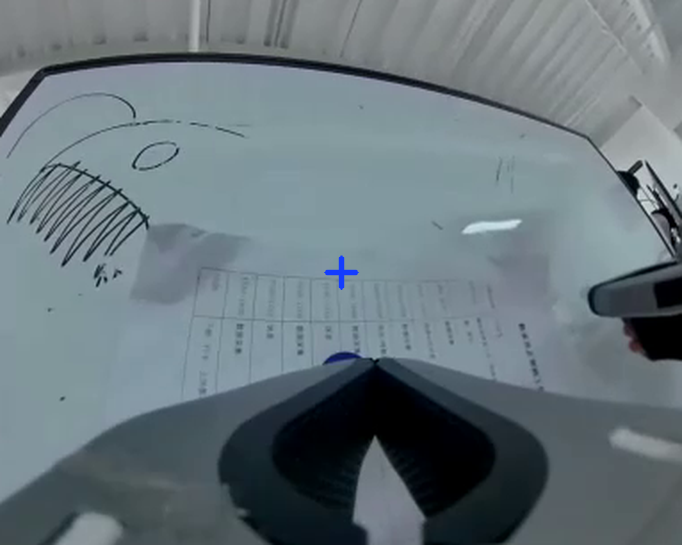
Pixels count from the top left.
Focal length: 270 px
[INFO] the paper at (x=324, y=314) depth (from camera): 0.152 m.
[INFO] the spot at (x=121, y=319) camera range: 0.121 m.
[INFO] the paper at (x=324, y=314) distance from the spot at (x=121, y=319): 0.108 m.
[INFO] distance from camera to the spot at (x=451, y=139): 0.270 m.
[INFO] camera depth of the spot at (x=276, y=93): 0.227 m.
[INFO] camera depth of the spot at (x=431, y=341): 0.161 m.
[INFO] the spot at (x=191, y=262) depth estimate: 0.144 m.
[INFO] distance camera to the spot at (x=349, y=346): 0.148 m.
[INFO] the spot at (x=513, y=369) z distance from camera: 0.164 m.
